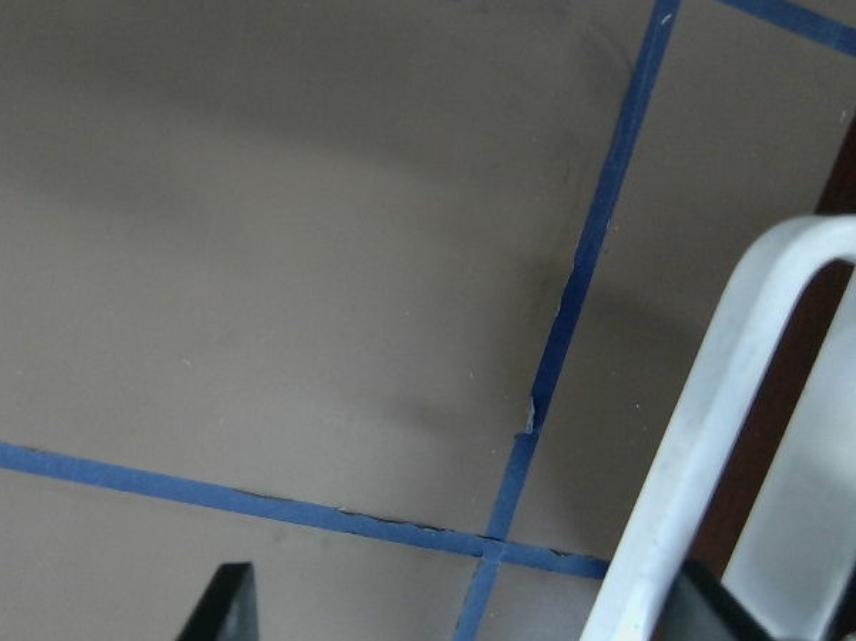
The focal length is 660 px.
(1) sideways and vertical correction to aim the gripper at the handle at [721, 400]? Measure in centimeters. Round it.
Solution: It needs 6 cm to the right and 4 cm up.
(2) What's the z-distance of the handle at [721, 400] from the camera? Measure in centimeters. Round it.
Solution: Somewhere near 15 cm.
